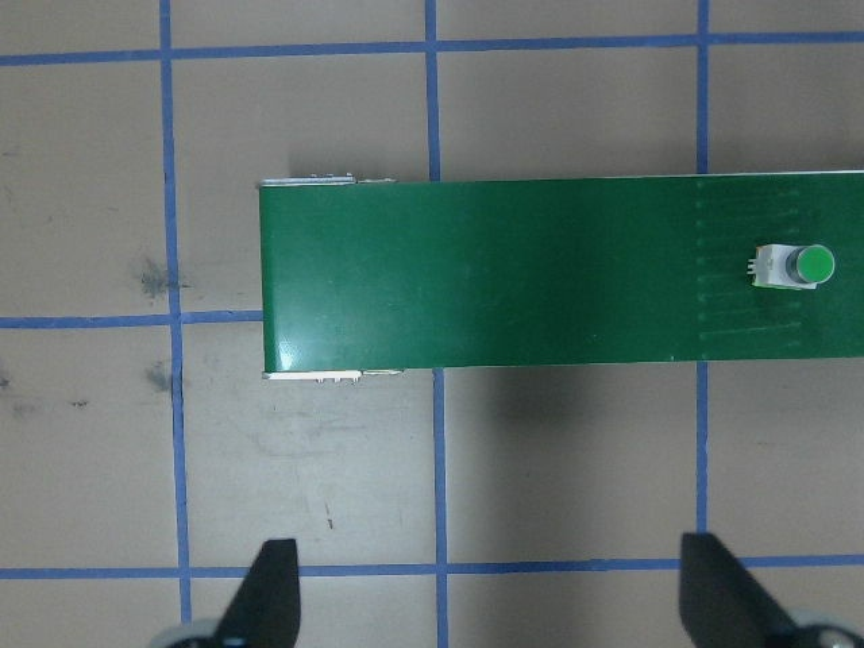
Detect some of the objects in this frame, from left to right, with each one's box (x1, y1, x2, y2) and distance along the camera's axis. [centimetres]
- green rectangular board: [259, 171, 864, 374]; 50.4 cm
- green push button: [796, 244, 836, 284]; 46.0 cm

